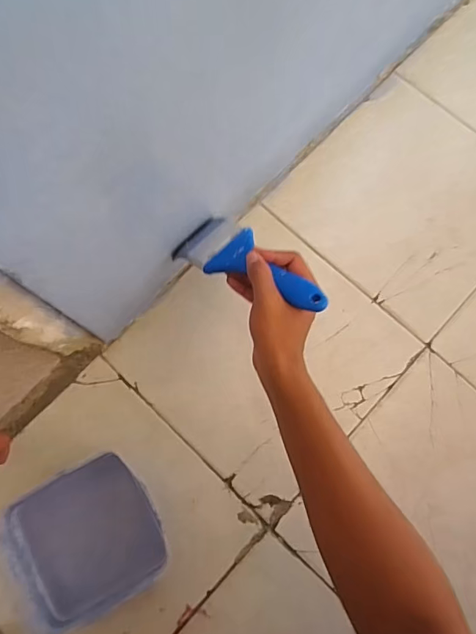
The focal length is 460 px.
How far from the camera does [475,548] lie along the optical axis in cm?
54.0

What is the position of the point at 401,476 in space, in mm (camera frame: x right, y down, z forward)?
(202, 197, 559)

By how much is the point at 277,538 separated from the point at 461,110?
65.7 cm

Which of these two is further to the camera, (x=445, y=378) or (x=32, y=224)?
(x=445, y=378)

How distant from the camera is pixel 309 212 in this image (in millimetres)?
640

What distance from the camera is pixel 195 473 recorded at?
551mm

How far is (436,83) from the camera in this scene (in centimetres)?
69.0

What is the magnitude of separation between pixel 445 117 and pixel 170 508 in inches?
26.09

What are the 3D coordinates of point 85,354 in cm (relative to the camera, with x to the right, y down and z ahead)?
(-19.4, 4.8, 58.2)

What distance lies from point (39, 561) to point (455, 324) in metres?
0.59

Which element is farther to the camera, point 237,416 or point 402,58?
point 402,58

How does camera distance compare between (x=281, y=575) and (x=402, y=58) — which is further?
(x=402, y=58)

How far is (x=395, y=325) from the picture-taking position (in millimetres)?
602

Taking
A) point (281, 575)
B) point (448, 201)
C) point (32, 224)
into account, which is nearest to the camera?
point (32, 224)

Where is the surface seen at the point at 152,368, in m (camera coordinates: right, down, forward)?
(-0.109, 0.066, 0.585)

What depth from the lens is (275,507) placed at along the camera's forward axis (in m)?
0.54

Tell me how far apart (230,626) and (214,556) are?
77 mm

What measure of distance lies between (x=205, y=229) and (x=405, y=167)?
1.036 feet

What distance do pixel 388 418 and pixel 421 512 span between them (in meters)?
0.12

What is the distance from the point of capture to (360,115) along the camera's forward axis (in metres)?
0.68

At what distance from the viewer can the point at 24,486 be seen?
548mm

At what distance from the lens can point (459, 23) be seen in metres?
0.71

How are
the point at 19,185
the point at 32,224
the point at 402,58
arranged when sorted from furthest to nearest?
the point at 402,58 > the point at 32,224 > the point at 19,185
